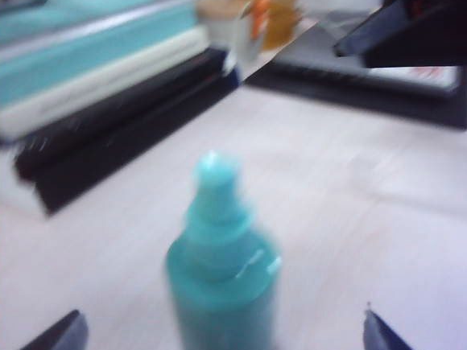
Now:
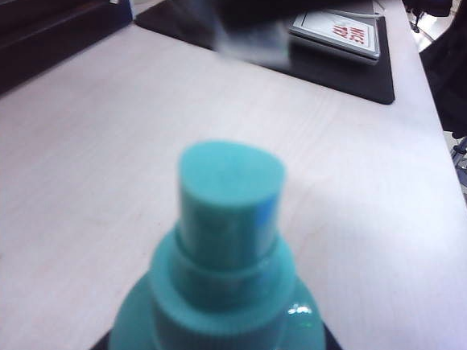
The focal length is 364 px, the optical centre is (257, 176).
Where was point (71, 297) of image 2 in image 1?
hidden
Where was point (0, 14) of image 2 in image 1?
[156, 91]
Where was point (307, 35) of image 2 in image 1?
[384, 78]
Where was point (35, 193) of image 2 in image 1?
[178, 204]
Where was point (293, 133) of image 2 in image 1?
[365, 159]
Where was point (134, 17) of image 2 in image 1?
[241, 83]
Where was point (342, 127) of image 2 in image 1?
[413, 153]
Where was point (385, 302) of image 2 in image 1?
[434, 288]
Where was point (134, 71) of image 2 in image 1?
[241, 121]
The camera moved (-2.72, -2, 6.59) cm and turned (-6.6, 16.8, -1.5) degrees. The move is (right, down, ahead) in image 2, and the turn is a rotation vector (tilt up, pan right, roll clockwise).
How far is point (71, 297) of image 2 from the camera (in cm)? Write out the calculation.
In image 1: hidden, so can't triangulate
Estimated depth: about 14.6 cm
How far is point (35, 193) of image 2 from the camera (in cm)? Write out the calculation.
In image 1: (178, 204)
Lens distortion: small
Without the rotation = (178, 204) rotated by (6.6, -16.8, 1.5) degrees = (55, 159)
Disparity in y = 159 - 193 = -34 px
Pixels from centre = 159 - 176 = -17 px
Depth = (focal length * move down - pixels from centre * move ahead) / disparity = (364 * (-2) - (-17) * 6.59) / (-34) = (-728 - (-112.03)) / (-34) = -615.97 / (-34) = 18.1 cm
